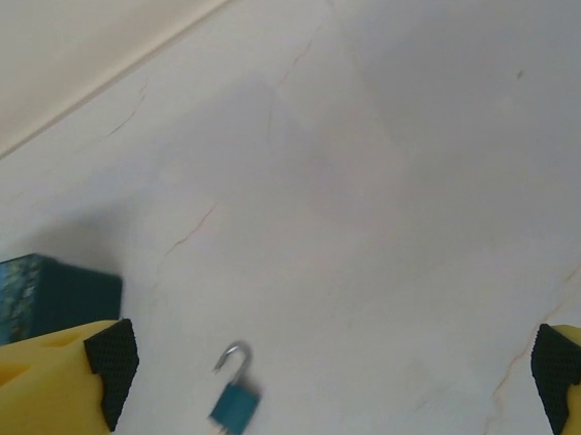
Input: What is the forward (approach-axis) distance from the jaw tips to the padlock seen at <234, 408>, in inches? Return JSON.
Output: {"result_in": 4.0}
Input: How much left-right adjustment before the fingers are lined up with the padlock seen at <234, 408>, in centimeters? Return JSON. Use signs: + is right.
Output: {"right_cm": -6.3}
